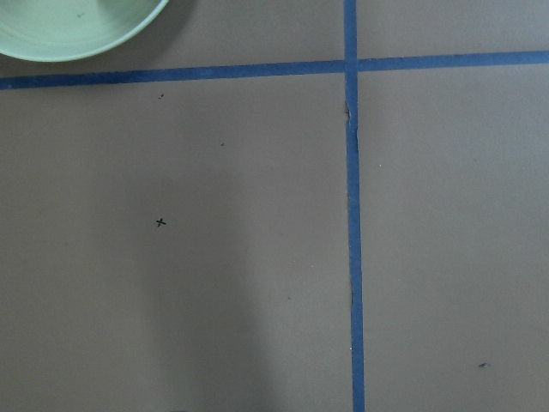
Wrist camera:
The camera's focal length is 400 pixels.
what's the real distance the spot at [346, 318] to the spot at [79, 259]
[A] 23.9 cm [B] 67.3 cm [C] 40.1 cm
[A] 23.9 cm
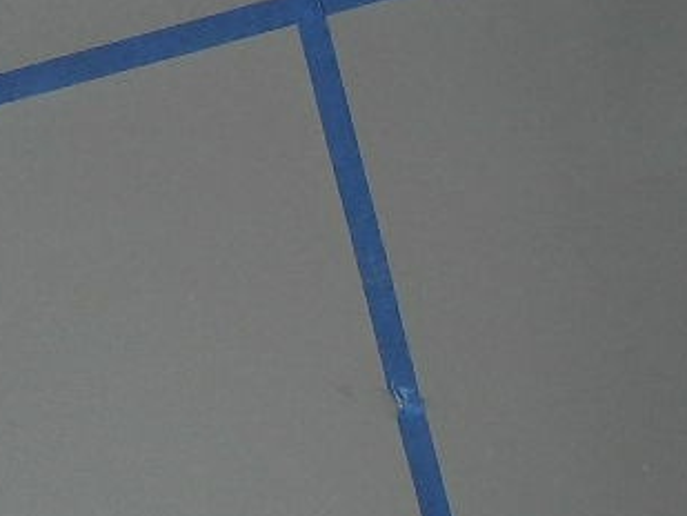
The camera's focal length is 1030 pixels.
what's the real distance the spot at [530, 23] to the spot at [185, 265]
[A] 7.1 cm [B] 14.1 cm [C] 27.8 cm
[B] 14.1 cm
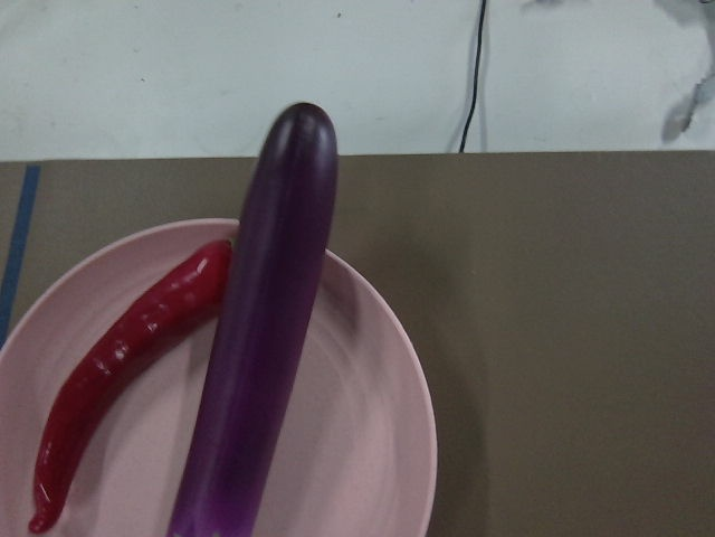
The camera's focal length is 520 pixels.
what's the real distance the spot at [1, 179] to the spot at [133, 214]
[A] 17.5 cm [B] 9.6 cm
[B] 9.6 cm
